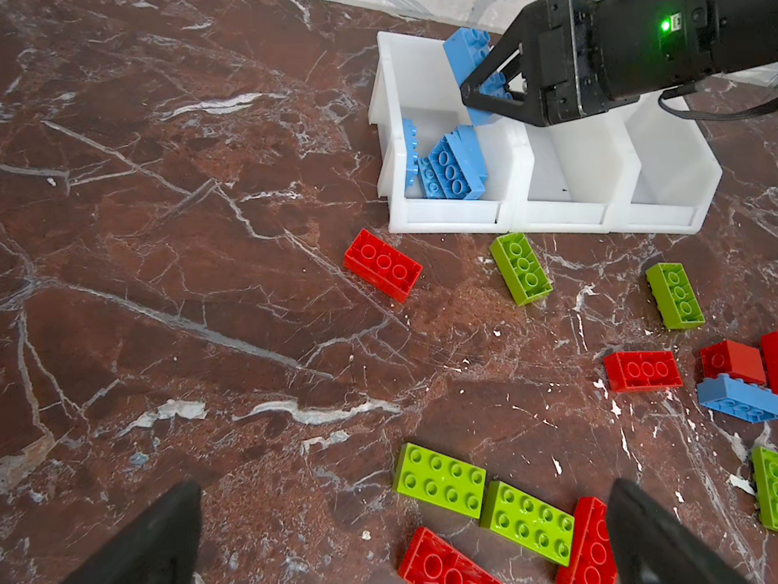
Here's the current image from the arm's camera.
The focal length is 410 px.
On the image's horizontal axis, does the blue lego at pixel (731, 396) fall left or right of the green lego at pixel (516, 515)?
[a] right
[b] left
a
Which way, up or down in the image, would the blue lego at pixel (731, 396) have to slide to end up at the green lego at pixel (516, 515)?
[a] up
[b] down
b
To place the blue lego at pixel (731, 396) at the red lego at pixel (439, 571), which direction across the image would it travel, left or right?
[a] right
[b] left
b
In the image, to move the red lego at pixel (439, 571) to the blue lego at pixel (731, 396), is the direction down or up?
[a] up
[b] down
a
